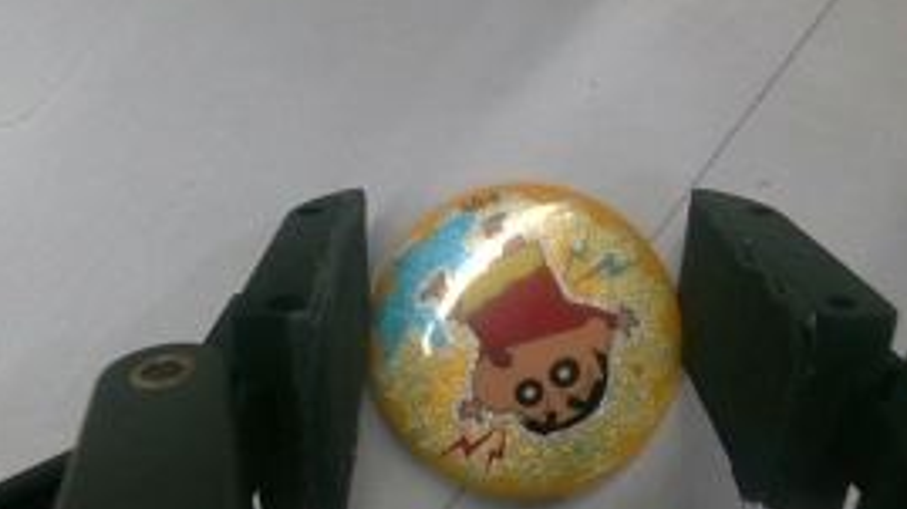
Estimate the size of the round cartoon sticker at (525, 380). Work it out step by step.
True size ≈ 4.0 cm
Opposite edges: (525, 187), (525, 497)
Size in the image = 497 − 187 = 310 px
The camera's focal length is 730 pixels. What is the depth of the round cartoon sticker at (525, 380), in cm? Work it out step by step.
Distance = focal length × true size ÷ size in the image = 730 × 4.0 ÷ 310 = 9.4 cm
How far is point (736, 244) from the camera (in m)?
0.086
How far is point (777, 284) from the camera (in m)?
0.078
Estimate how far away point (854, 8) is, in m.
0.114
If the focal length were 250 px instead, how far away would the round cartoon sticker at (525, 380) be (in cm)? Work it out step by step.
Distance = focal length × true size ÷ size in the image = 250 × 4.0 ÷ 310 = 3.2 cm
